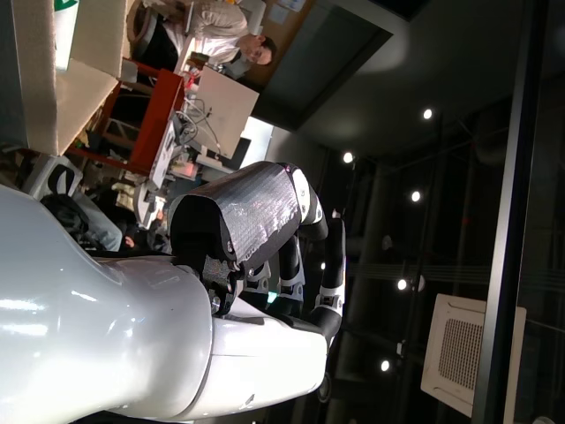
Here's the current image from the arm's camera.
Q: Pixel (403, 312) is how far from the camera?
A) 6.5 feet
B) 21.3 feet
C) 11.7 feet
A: C) 11.7 feet
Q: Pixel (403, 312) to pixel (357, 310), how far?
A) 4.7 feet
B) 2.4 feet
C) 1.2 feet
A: B) 2.4 feet
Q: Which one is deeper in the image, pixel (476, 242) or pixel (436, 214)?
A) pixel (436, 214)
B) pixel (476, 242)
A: A) pixel (436, 214)
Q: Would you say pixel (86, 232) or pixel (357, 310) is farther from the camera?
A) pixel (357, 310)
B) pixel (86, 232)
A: A) pixel (357, 310)
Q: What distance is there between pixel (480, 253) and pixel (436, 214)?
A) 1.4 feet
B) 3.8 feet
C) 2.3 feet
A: C) 2.3 feet
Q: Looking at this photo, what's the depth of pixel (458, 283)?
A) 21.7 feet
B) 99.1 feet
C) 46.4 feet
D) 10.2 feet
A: D) 10.2 feet
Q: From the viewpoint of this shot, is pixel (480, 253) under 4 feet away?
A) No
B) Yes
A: A) No
